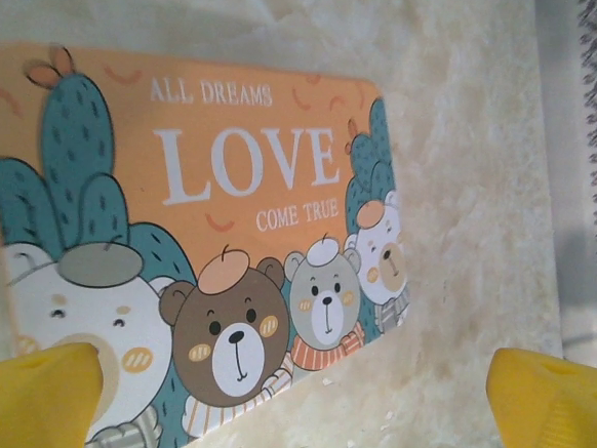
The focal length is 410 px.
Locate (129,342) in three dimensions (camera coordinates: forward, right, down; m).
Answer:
(0.121, -0.051, 0.036)

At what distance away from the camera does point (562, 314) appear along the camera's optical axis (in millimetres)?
654

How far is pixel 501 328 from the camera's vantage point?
46.6 cm

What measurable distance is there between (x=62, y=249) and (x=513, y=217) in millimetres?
513

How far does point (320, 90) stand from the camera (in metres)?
0.180

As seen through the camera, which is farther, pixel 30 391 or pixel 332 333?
pixel 332 333

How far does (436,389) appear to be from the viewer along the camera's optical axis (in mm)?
370

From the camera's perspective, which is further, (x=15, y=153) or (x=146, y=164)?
(x=146, y=164)

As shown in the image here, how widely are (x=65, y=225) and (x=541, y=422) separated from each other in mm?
122

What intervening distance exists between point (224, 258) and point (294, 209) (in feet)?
0.127

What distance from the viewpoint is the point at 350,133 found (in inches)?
7.57

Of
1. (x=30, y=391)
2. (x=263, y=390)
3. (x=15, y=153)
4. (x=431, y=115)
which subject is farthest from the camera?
(x=431, y=115)

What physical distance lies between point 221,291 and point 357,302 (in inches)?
2.93

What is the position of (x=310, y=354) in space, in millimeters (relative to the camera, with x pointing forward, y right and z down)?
(170, 5, 55)

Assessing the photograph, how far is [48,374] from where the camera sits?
0.249 feet

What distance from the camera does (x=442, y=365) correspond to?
0.378 m

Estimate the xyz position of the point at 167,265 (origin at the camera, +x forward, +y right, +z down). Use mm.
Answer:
(130, -42, 13)

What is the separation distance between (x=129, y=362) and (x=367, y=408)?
0.233 metres

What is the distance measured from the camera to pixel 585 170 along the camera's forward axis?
0.615 m

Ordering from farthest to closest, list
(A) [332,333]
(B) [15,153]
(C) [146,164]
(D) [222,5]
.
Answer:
(D) [222,5] > (A) [332,333] > (C) [146,164] > (B) [15,153]

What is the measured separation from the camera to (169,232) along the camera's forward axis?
0.131 meters

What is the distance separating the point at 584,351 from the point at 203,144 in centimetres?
73.1

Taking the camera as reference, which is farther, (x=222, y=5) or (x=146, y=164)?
(x=222, y=5)
